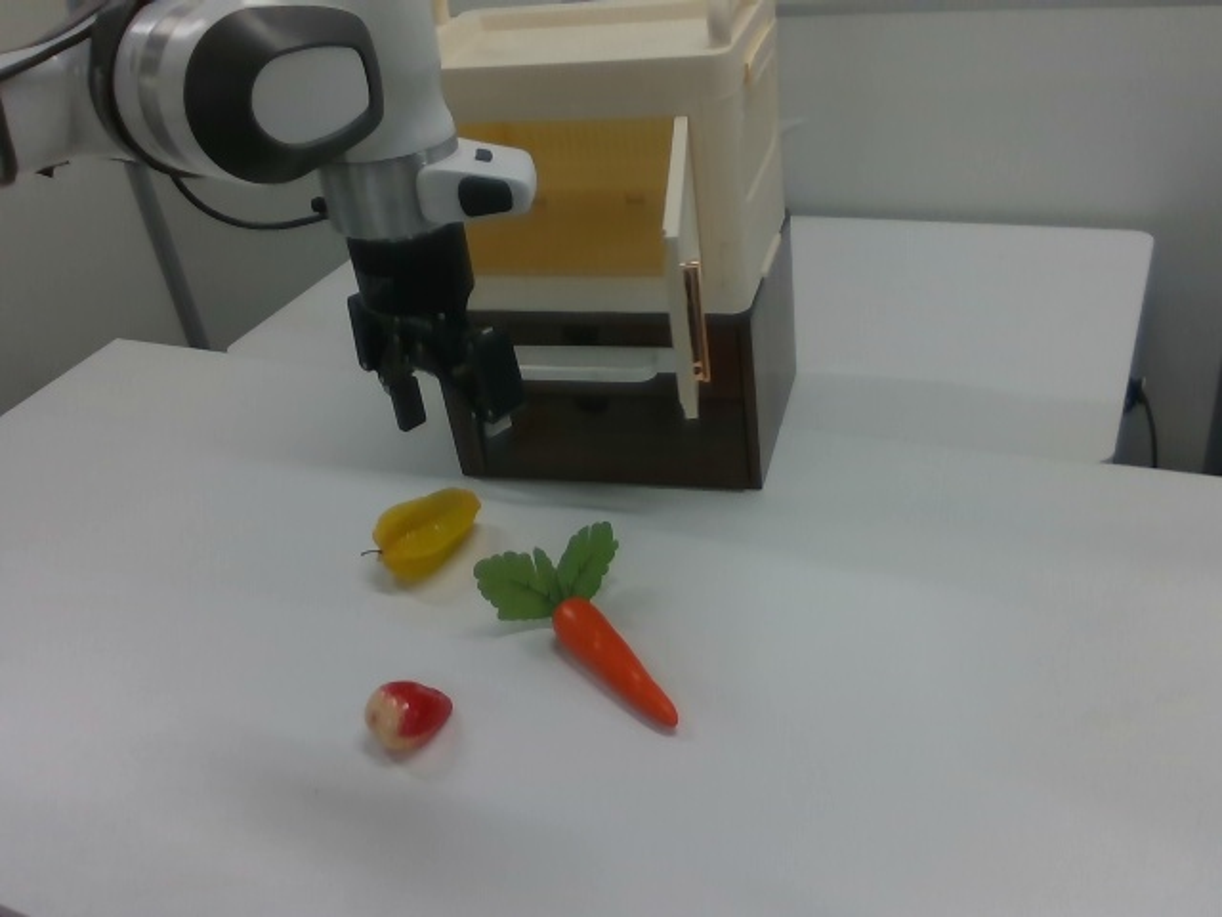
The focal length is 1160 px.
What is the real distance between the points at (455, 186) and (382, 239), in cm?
5.9
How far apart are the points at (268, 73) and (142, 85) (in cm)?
7.6
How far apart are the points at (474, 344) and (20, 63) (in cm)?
29.1
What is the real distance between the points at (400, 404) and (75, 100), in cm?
29.0
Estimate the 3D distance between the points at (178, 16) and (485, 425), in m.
0.303
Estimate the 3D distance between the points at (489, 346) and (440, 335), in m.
0.040
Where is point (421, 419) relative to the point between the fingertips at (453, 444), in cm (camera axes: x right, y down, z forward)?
-2.8, -1.9, 2.9
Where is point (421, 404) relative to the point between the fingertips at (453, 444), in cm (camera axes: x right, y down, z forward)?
-2.7, -3.0, 2.5
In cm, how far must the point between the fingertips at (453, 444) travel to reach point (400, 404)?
5.1
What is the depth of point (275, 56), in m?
0.590
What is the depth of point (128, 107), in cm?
62.8
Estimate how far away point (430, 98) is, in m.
0.688
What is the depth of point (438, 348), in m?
0.763
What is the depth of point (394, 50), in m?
0.655
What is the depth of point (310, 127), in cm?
61.5
